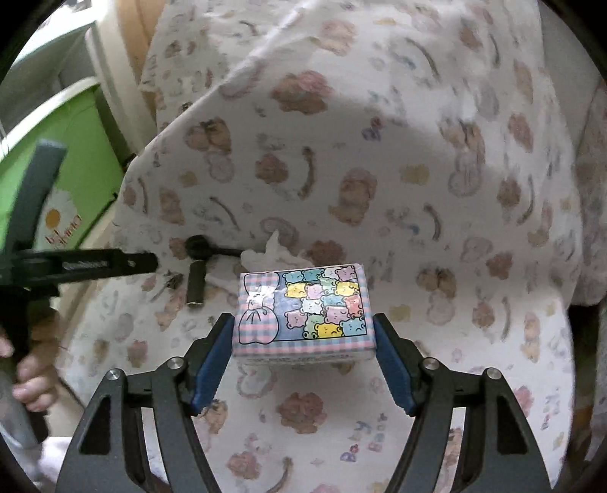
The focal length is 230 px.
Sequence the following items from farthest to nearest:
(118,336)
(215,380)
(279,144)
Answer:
(118,336)
(279,144)
(215,380)

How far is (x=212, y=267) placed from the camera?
224 millimetres

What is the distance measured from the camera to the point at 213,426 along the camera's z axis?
0.419 ft

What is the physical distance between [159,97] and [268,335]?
41.2 cm

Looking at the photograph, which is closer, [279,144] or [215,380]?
[215,380]

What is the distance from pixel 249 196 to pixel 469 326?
0.20 m

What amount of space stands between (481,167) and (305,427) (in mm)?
202

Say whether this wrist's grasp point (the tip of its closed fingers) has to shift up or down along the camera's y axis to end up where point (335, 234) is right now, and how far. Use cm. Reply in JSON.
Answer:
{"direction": "up", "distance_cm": 5.3}

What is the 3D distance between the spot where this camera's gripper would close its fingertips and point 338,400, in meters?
0.06

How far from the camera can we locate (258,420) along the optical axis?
13.0cm

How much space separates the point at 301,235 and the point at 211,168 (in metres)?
0.09

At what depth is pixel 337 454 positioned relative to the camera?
0.353ft

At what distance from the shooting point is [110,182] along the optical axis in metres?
0.34

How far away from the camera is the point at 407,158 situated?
0.12m

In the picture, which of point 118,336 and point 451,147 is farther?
point 118,336

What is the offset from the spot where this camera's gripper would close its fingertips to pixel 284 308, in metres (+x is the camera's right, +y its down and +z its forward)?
(-0.011, -0.010, -0.013)

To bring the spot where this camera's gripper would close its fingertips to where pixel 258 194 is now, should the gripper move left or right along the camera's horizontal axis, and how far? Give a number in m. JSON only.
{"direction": "left", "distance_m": 0.035}

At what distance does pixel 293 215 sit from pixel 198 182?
0.274 feet

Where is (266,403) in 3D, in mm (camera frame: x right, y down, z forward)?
(-26, 104, 138)

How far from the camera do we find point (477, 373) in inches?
4.68

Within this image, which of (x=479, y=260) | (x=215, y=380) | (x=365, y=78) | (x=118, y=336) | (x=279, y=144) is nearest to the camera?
(x=215, y=380)

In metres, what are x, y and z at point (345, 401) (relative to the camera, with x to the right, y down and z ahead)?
(0.028, 0.097, 0.132)

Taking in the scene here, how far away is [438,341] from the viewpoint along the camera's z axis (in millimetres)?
143

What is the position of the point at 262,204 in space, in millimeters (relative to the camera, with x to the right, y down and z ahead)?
(-32, -40, 176)

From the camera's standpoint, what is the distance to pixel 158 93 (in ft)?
0.86

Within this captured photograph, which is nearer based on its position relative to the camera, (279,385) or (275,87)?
(275,87)

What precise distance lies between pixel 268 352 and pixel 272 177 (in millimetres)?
113
